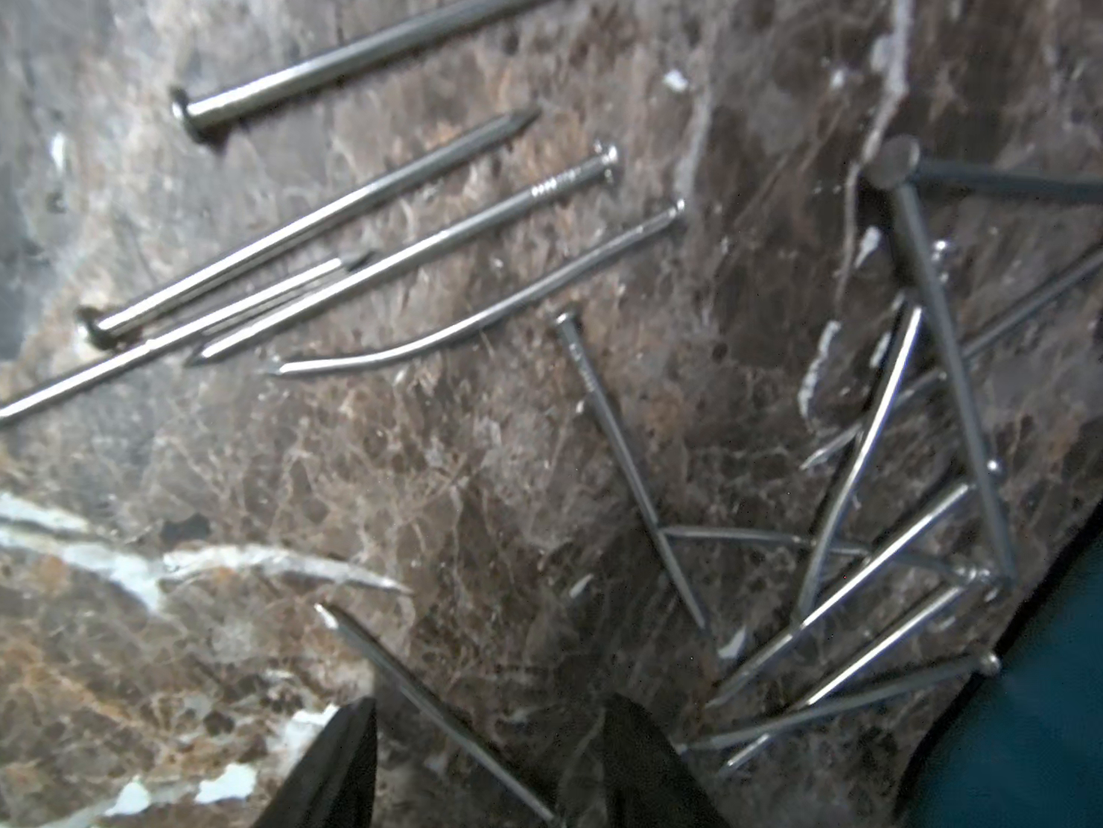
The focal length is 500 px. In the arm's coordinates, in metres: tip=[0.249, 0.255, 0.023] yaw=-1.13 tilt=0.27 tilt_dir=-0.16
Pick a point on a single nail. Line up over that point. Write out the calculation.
Single nail: pixel (442, 715)
Going straight down, the gripper lands at: (479, 679)
Gap right in the picture ≈ -0.008 m
Gap up in the picture ≈ -0.007 m
Picture right, in the arm's axes = (cos(yaw), sin(yaw)) = (cos(-1.13), sin(-1.13)) = (0.427, -0.904)
Picture up, in the arm's axes = (-sin(yaw), cos(yaw)) = (0.904, 0.427)
Move = gap right × picture right + gap up × picture up = -0.008 × (0.427, -0.904) + (-0.007) × (0.904, 0.427) = (-0.010, 0.004) m
Goal = tip + move = (0.249, 0.255) + (-0.010, 0.004) = (0.239, 0.259) m
Length of the move = √((-0.010)² + 0.004²) = 0.011 m
Lined up before the move (within 0.02 m)? 0.011 < 0.02, so yes
